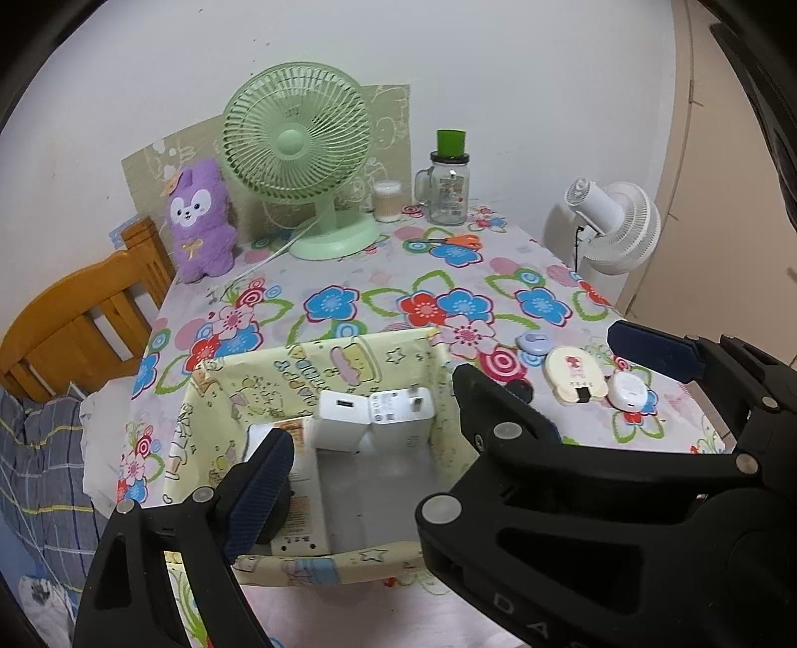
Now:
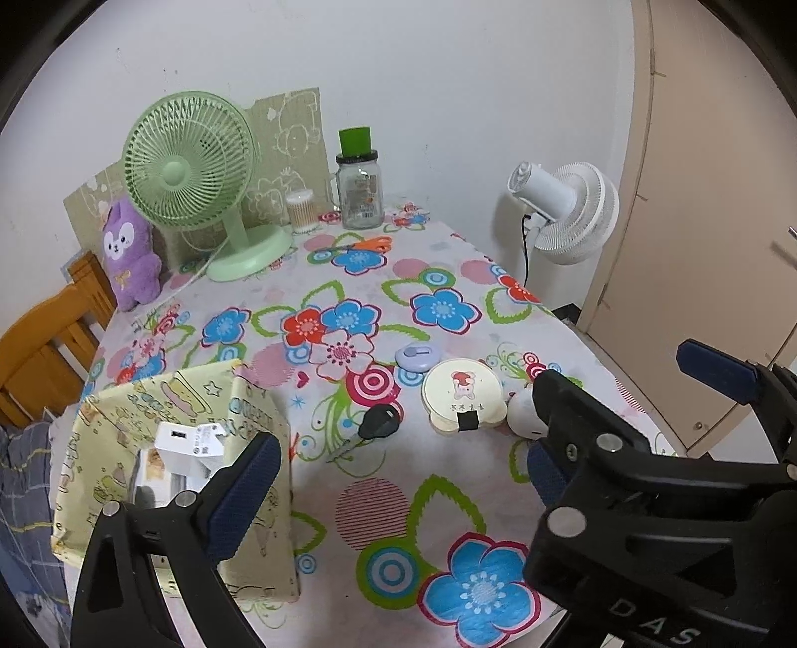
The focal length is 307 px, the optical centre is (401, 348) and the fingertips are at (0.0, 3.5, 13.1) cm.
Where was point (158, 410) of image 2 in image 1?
[309, 379]
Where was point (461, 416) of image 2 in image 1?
[579, 391]
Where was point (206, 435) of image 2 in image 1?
[387, 403]
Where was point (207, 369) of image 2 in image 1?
[393, 336]
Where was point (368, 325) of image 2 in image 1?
[485, 313]
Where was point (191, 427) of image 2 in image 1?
[359, 396]
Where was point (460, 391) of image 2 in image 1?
[574, 371]
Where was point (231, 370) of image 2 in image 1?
[426, 337]
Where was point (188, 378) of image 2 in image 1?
[371, 343]
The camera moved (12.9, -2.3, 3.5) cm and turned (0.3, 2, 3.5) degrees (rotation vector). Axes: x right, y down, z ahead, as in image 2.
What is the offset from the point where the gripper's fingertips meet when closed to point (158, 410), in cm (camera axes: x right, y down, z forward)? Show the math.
Same point in image 1: (309, 379)
Lens distortion: too large to triangulate
Depth ≈ 19.6 cm
Right of the camera ≈ -20.7 cm
Down from the camera ≈ 5.3 cm
From the fingertips = (right, down, depth) − fingertips = (-20.7, 5.3, 19.6) − (0.0, 3.5, 13.1) = (-20.7, 1.8, 6.5) cm
If I closed now, would that point be between the fingertips? no
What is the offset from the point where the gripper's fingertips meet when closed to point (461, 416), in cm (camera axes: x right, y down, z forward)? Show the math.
Same point in image 1: (579, 391)
Lens distortion: too large to triangulate
Depth ≈ 25.6 cm
Right of the camera ≈ 5.2 cm
Down from the camera ≈ 5.9 cm
From the fingertips = (right, down, depth) − fingertips = (5.2, 5.9, 25.6) − (0.0, 3.5, 13.1) = (5.2, 2.4, 12.5) cm
If I closed now, would that point be between the fingertips? no
